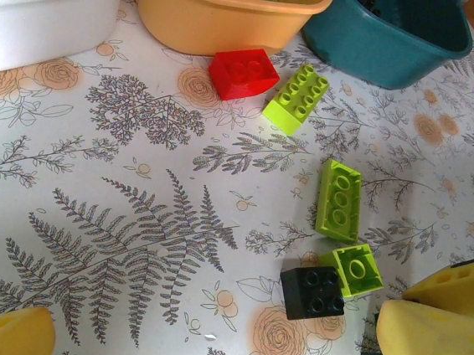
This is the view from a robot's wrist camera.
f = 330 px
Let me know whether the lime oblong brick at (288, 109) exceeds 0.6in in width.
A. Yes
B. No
A
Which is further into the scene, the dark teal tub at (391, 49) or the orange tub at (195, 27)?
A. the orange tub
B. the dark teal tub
B
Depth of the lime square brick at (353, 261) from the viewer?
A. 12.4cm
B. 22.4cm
B
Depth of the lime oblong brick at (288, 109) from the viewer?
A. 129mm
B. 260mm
B
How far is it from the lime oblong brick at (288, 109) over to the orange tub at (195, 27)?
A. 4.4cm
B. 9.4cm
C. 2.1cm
B
